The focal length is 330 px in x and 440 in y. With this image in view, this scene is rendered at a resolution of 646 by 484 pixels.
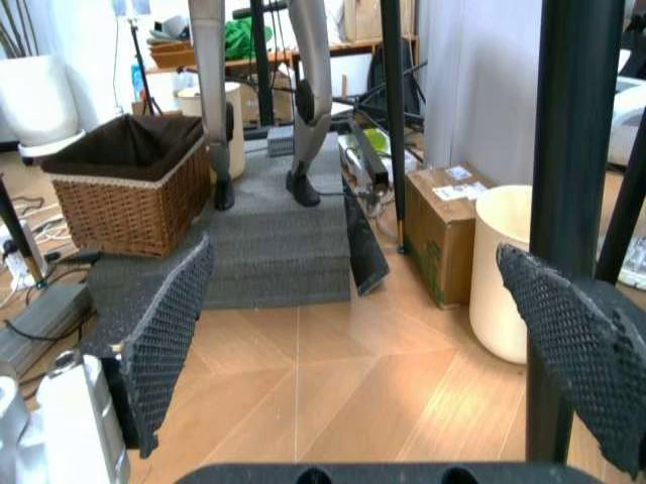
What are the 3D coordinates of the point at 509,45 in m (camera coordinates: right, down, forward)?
(0.485, -0.377, 0.831)

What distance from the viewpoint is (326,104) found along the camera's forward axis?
94.3 cm

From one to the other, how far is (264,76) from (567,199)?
1658mm

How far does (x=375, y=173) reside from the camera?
123.2cm

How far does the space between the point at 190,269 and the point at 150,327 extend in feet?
0.087

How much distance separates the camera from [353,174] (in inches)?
62.91

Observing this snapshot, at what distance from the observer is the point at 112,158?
1.130 m

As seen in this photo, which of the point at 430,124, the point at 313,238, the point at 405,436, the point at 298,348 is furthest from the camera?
the point at 430,124

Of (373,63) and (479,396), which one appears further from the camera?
(373,63)

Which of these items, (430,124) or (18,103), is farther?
(18,103)

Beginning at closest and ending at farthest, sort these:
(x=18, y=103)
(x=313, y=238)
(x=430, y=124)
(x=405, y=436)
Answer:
(x=405, y=436) → (x=313, y=238) → (x=430, y=124) → (x=18, y=103)

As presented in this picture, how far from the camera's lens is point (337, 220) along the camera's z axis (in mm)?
1073

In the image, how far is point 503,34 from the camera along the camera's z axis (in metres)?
0.847

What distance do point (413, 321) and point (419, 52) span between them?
5.519 ft

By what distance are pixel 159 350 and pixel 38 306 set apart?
1.188 m

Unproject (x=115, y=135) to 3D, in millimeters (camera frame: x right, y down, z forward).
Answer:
(-729, -285, 1156)

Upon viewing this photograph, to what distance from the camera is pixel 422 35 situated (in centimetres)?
205.4

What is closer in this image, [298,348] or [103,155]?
[298,348]

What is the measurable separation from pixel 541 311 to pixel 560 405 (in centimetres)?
27.5

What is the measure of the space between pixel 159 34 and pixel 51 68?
73.0cm

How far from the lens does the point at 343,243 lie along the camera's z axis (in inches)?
38.09

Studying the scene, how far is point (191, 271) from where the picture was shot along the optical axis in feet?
0.351

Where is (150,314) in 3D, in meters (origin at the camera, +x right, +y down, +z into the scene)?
(-0.042, 0.013, 0.081)
